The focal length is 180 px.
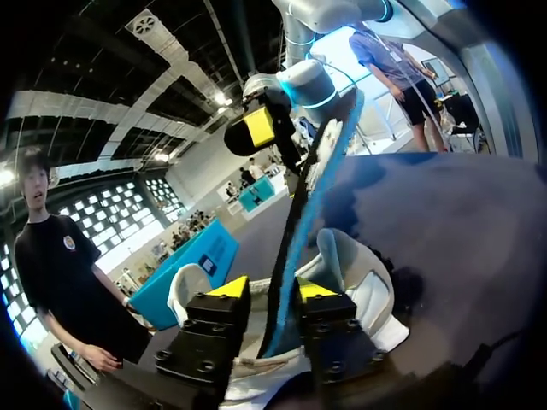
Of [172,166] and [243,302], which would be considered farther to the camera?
[172,166]

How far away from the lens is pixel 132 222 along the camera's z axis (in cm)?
648.2

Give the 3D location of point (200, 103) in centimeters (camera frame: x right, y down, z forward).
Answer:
(-311.5, -458.9, 645.2)

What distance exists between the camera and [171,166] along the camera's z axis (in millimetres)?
8139

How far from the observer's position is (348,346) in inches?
2.10

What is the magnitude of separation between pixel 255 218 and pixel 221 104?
797.7 cm

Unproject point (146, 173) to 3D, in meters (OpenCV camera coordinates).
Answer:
(-6.524, -1.844, 7.635)

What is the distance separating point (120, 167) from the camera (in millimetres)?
5836

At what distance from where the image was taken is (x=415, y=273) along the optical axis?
0.144 meters

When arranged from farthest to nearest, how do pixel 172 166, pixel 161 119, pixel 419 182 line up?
pixel 172 166, pixel 161 119, pixel 419 182

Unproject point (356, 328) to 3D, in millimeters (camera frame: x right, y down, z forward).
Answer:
(39, 55, 64)

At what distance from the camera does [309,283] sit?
0.105 meters

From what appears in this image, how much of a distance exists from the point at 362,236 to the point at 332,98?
305 mm

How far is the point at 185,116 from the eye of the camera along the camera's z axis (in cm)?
652.1

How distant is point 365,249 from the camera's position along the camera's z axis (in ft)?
0.386

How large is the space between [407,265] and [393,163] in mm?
351

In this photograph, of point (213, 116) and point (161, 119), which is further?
point (213, 116)

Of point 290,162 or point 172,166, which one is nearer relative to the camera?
point 290,162

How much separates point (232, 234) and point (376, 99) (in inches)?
124.64

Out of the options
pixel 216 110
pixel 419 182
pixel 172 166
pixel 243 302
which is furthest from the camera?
pixel 172 166

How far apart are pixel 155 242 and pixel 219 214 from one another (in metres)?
3.329

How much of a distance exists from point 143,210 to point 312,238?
939.7cm

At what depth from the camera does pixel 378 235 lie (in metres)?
0.246
